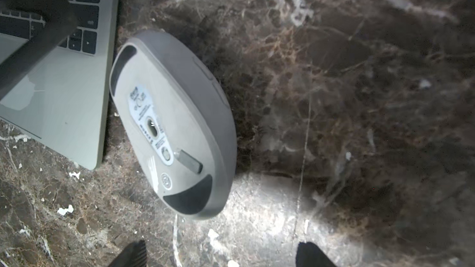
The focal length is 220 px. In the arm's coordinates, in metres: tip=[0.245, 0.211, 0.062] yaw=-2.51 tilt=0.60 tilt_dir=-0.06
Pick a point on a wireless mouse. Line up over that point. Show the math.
Wireless mouse: at (167, 93)
Going straight down, the gripper lands at: (255, 204)
Offset right in the image ≈ -0.027 m
Offset up in the image ≈ 0.064 m
Image right, in the arm's axes = (cos(yaw), sin(yaw)) = (cos(-2.51), sin(-2.51)) = (-0.807, -0.590)
Image up, in the arm's axes = (-sin(yaw), cos(yaw)) = (0.590, -0.807)
Move = offset right · image right + offset up · image up = -0.027 · (-0.807, -0.590) + 0.064 · (0.590, -0.807) = (0.060, -0.036) m
New position = tip + move = (0.245, 0.211) + (0.060, -0.036) = (0.305, 0.175) m
Distance to move = √(0.060² + (-0.036)²) = 0.070 m
Lined up to begin with (within 0.02 m)? 0.070 ≥ 0.02, so no
